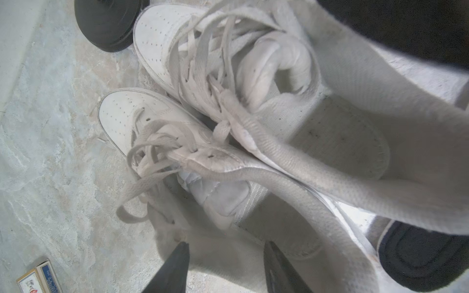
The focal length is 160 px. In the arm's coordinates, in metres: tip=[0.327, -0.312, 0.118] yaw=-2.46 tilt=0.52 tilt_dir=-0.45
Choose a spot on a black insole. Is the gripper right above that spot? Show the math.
Black insole: pixel (416, 269)
Where the gripper would land: (247, 199)
Gap right in the image ≈ 0.158 m
Gap up in the image ≈ -0.051 m
Image right, in the arm's axes = (cos(yaw), sin(yaw)) = (cos(-2.46), sin(-2.46)) = (-0.777, -0.630)
Image up, in the arm's axes = (-sin(yaw), cos(yaw)) = (0.630, -0.777)
Move = gap right × image right + gap up × image up = 0.158 × (-0.777, -0.630) + (-0.051) × (0.630, -0.777) = (-0.155, -0.060) m
New position = tip + move = (0.327, -0.312) + (-0.155, -0.060) = (0.172, -0.372) m
Length of the move = √((-0.155)² + (-0.060)²) = 0.166 m
Lined up (within 0.02 m)? 0.166 ≥ 0.02, so no
